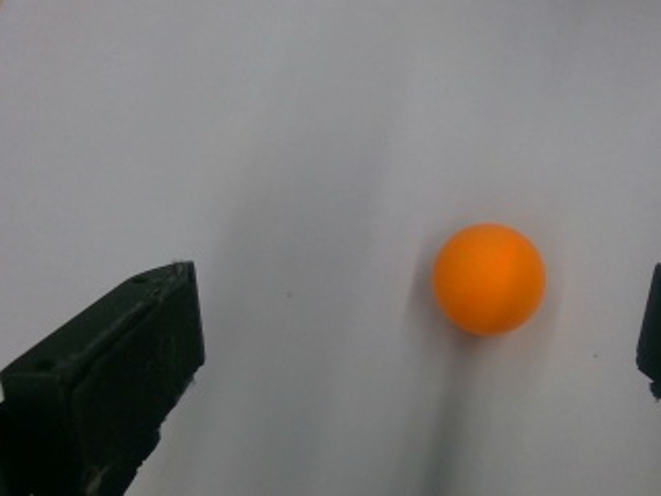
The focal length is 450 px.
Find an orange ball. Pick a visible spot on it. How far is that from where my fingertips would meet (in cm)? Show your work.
Where the fingertips would meet: pixel (418, 277), depth ≈ 11.4 cm
Orange ball: pixel (488, 282), depth ≈ 14.9 cm
Forward = object depth - fingertip depth = 14.9 - 11.4 = 3.5 cm
Right of the fingertips ≈ 2.6 cm
Down from the fingertips ≈ 0.4 cm
Straight-line distance = √(forward² + right² + down²) = √(3.5² + 2.6² + 0.4²) = 4.4 cm
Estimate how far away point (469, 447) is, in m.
0.170
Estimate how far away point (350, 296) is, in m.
0.194
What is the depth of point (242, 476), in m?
0.183
